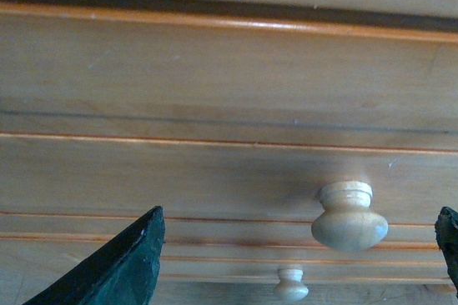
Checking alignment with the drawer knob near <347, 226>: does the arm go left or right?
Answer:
right
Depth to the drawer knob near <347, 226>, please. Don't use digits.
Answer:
ten centimetres
